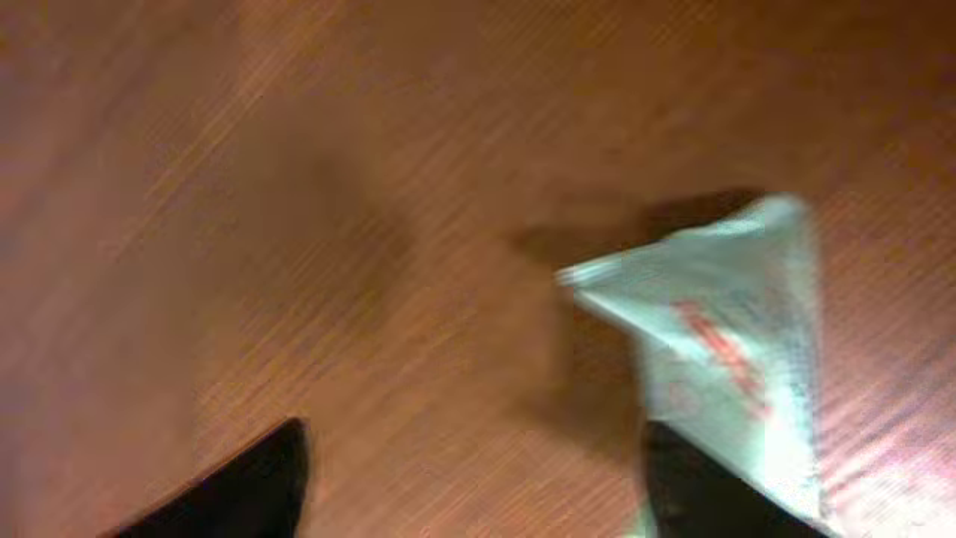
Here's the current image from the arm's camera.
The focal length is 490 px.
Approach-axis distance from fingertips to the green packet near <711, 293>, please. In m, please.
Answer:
0.089 m
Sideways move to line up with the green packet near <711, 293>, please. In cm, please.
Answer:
8.9 cm to the right
